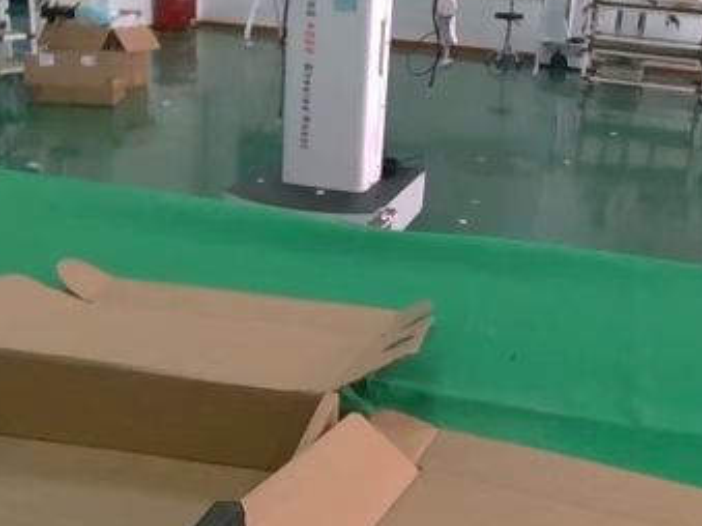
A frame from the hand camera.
Between the spot at pixel (317, 25) and the spot at pixel (464, 13), which is at greater depth?
the spot at pixel (464, 13)
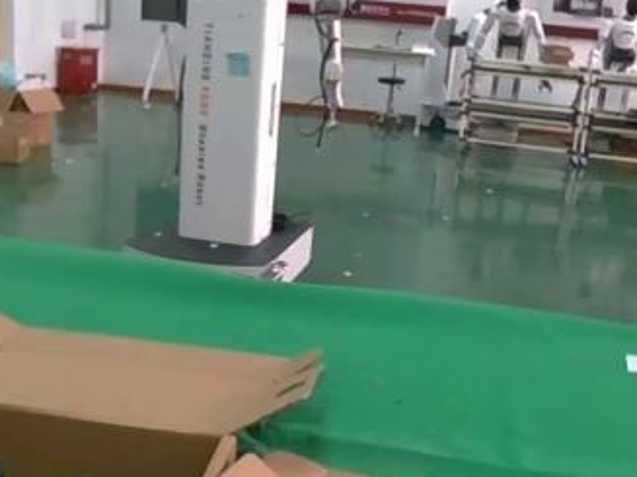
Between the spot at pixel (556, 76) and the spot at pixel (137, 277), which is at greater depth?
the spot at pixel (556, 76)
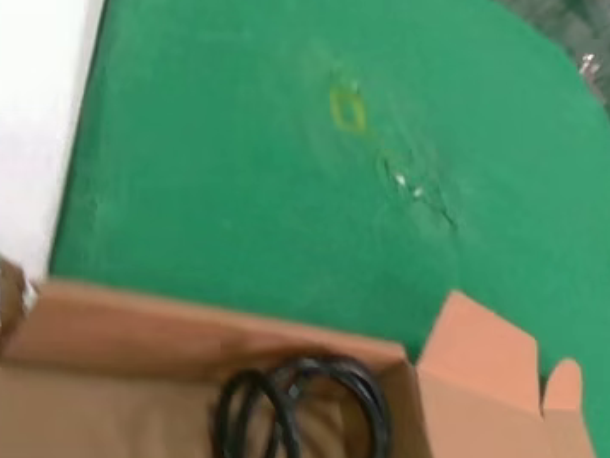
Between the spot at pixel (217, 262) and the spot at pixel (272, 175), which is at greater depth?
the spot at pixel (272, 175)
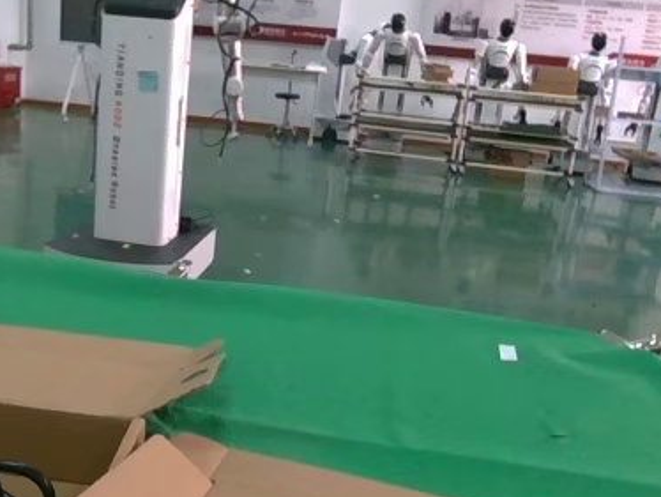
Between the spot at pixel (292, 229) and the spot at pixel (483, 140), which is at greater depth?
the spot at pixel (483, 140)
